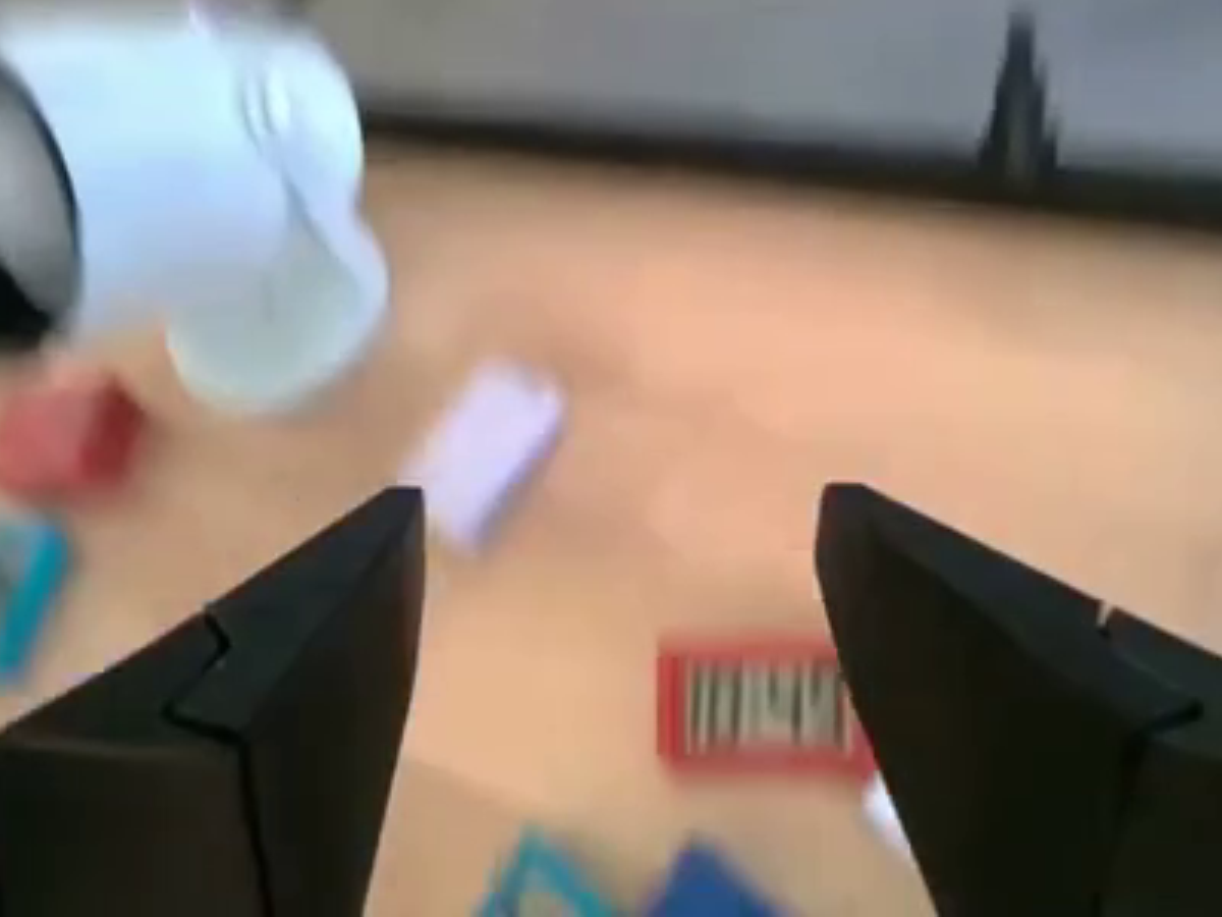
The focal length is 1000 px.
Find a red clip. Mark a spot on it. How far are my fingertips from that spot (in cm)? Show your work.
Where the fingertips would meet: pixel (635, 532), depth ≈ 10.9 cm
Red clip: pixel (765, 704), depth ≈ 28.7 cm
Forward = object depth − fingertip depth = 28.7 − 10.9 = 17.8 cm
Right of the fingertips ≈ 5.5 cm
Down from the fingertips ≈ 8.0 cm
Total distance = √(forward² + right² + down²) = √(17.8² + 5.5² + 8.0²) = 20.3 cm
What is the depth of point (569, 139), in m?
0.424
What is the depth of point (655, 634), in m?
0.315
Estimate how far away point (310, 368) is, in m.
0.414
